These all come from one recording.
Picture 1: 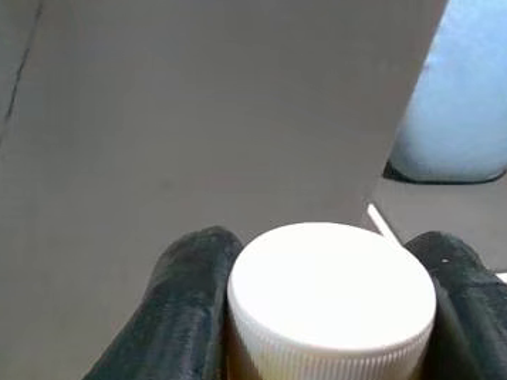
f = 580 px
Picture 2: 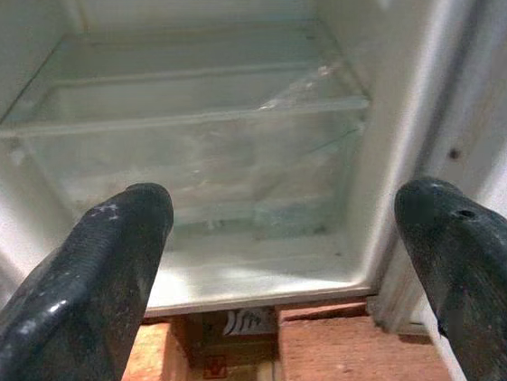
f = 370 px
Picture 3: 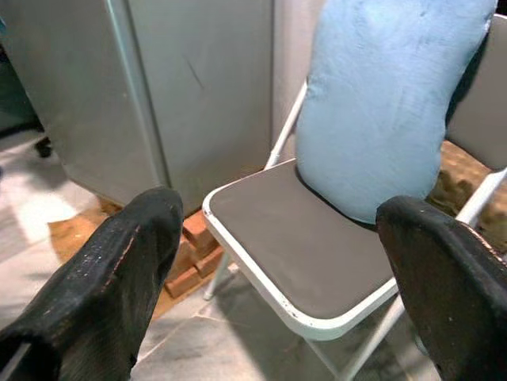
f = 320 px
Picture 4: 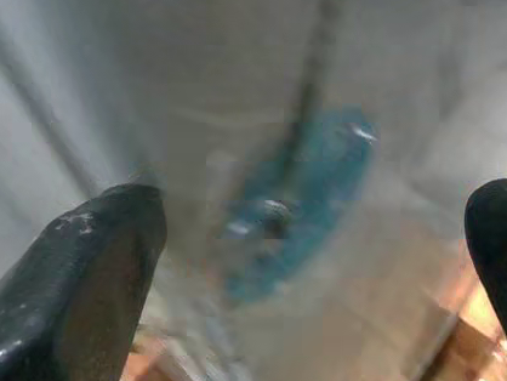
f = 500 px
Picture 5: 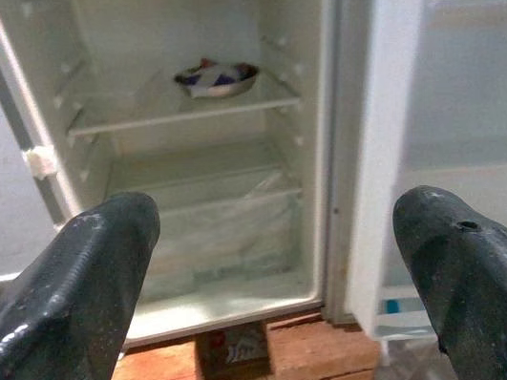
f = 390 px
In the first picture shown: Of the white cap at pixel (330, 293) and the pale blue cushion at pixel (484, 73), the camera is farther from the pale blue cushion.
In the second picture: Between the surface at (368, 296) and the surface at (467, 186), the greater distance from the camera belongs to the surface at (368, 296).
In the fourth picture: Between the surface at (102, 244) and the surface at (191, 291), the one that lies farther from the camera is the surface at (191, 291).
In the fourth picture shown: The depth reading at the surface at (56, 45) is 0.079 m.
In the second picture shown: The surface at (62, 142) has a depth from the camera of 0.383 m.
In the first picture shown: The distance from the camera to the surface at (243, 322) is 0.071 m.
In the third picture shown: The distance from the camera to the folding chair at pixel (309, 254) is 0.580 m.
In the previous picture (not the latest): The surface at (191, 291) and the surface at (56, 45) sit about 0.068 m from each other.
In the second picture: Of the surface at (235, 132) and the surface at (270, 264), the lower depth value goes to the surface at (235, 132).
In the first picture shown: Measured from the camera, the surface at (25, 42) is 0.321 m away.
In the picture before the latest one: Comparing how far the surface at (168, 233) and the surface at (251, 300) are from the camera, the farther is the surface at (251, 300).
